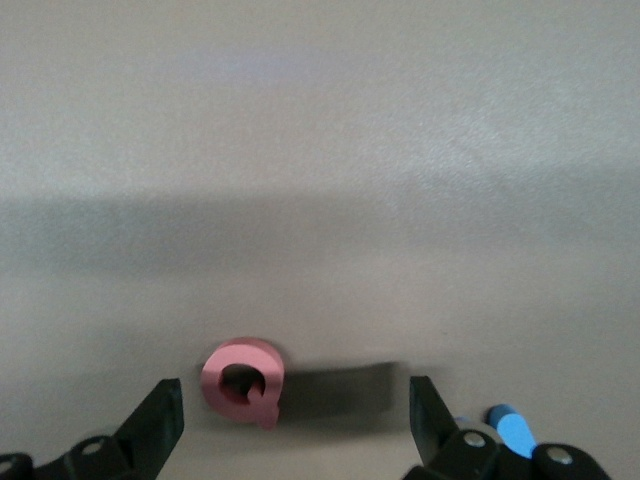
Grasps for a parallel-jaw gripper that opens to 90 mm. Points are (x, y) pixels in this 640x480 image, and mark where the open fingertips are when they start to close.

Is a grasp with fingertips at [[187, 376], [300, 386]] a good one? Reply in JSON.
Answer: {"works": true}

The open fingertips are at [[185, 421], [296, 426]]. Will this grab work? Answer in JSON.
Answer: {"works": false, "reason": "slips"}

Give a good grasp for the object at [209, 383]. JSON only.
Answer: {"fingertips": [[179, 355], [311, 402]]}

